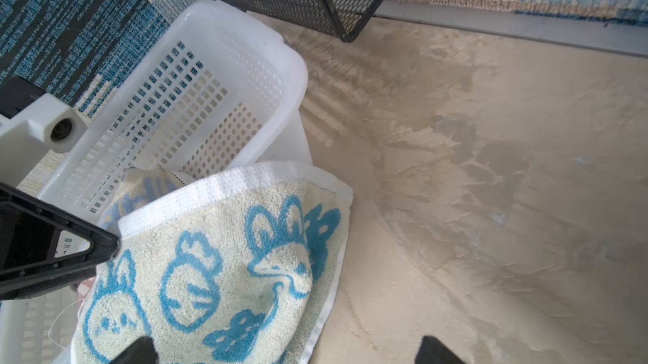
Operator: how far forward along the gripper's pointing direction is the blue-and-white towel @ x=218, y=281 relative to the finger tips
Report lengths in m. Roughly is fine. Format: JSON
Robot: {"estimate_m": 0.07}
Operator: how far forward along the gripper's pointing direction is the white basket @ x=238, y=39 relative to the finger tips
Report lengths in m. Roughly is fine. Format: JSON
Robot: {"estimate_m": 0.22}
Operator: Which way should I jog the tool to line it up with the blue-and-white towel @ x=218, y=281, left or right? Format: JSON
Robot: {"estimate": "left"}
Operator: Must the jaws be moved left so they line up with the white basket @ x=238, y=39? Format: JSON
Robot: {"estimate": true}
